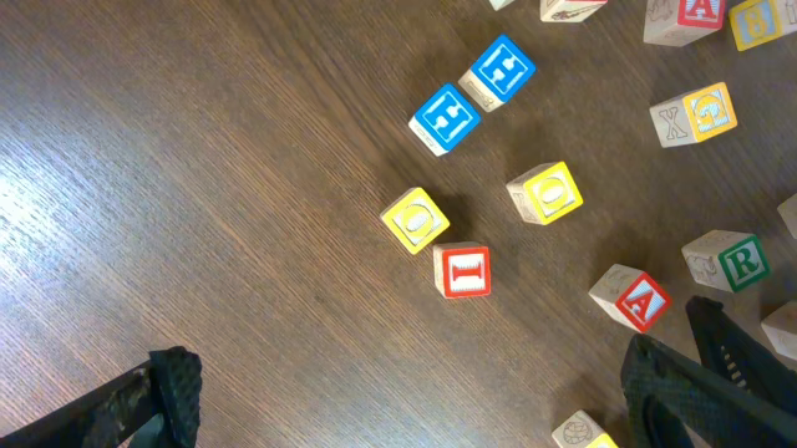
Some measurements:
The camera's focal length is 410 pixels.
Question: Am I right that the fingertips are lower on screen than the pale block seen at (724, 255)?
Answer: Yes

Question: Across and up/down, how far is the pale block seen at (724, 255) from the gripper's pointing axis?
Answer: Right: 0.216 m, down: 0.063 m

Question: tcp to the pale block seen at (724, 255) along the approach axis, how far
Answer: 0.159 m

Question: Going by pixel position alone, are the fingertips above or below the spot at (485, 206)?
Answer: Below

